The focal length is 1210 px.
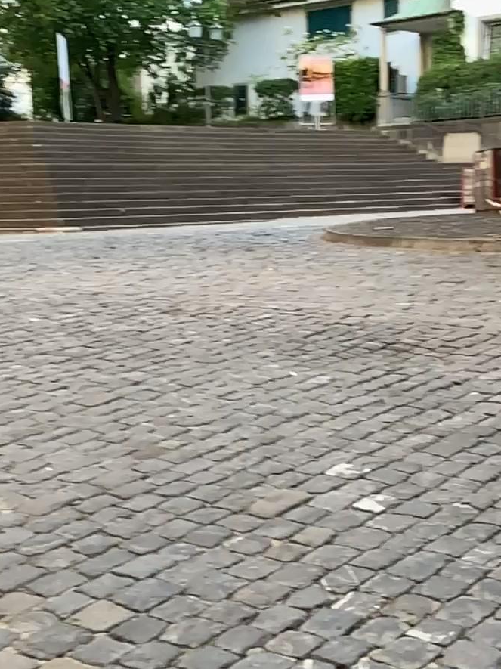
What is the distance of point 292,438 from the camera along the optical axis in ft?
15.3

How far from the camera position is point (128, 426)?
4.90 metres

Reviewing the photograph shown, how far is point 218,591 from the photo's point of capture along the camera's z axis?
3.26 meters

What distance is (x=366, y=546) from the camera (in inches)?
140

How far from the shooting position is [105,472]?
4317 mm
